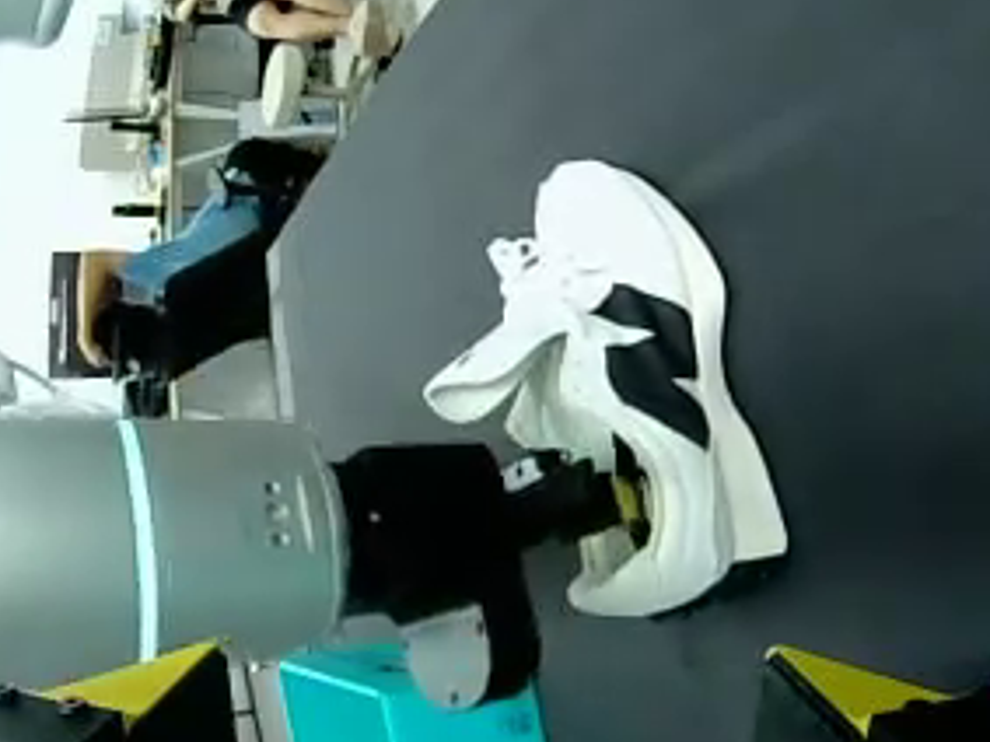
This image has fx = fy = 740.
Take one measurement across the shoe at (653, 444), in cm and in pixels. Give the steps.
Actual size ≈ 23.6 cm
Edges: (509, 242), (737, 560)
Size in pixels = sqrt((737 - 509)^2 + (560 - 242)^2) = 391 px
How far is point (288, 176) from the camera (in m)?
2.652
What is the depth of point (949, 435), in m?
0.305
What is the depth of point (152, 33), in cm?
316.6
